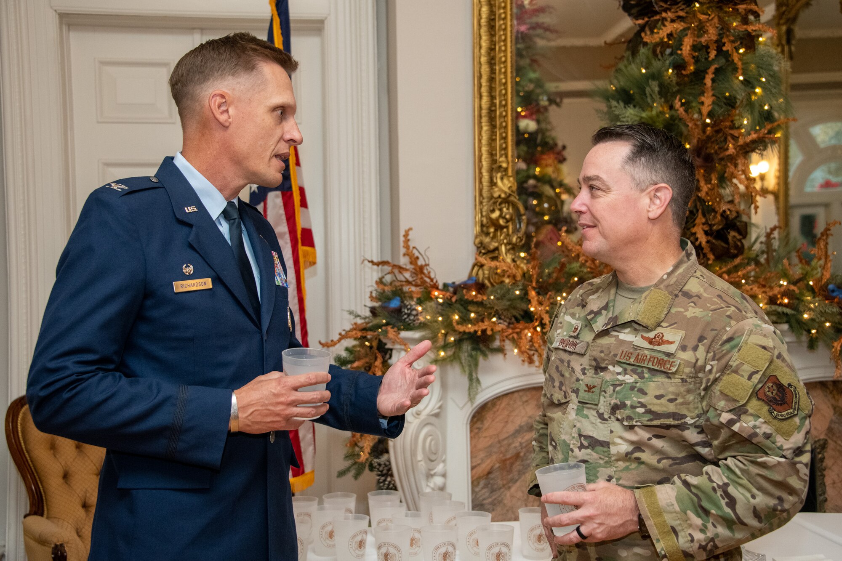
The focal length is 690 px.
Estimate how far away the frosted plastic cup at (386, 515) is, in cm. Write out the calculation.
Endpoints: (370, 517), (406, 509)
Real size ≈ 10.7 cm
Apparent size = √((406 - 370)² + (517 - 509)²) = 37 px
Depth = focal length × real size / apparent size = 690 × 10.7 / 37 = 199.5 cm
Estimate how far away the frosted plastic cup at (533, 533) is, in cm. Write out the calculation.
Endpoints: (533, 507), (537, 559)
Real size ≈ 14.5 cm
Apparent size = √((537 - 533)² + (559 - 507)²) = 52 px
Depth = focal length × real size / apparent size = 690 × 14.5 / 52 = 192.4 cm
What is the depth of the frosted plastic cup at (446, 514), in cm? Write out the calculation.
Endpoints: (431, 509), (464, 509)
Real size ≈ 9.7 cm
Apparent size = 464 - 431 = 33 px
Depth = focal length × real size / apparent size = 690 × 9.7 / 33 = 202.8 cm
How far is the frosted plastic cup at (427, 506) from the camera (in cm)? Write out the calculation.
Endpoints: (432, 491), (432, 523)
Real size ≈ 10.0 cm
Apparent size = 523 - 491 = 32 px
Depth = focal length × real size / apparent size = 690 × 10.0 / 32 = 215.6 cm
